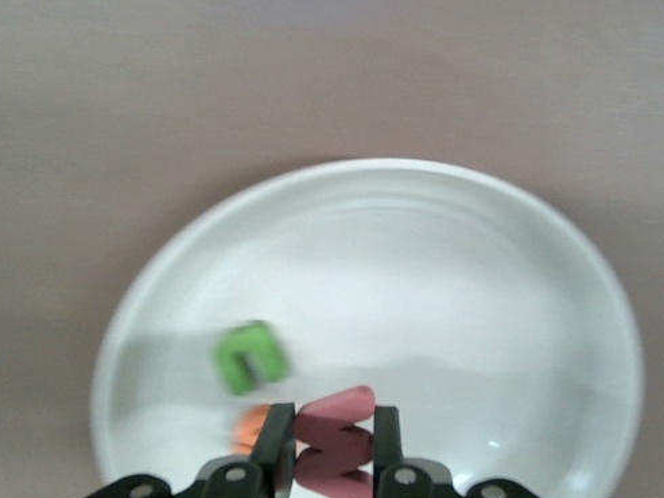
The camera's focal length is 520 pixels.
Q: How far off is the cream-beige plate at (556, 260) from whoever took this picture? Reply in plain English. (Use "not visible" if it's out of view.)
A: Roughly 18 cm.
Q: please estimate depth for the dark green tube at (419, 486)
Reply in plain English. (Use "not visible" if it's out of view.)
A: not visible
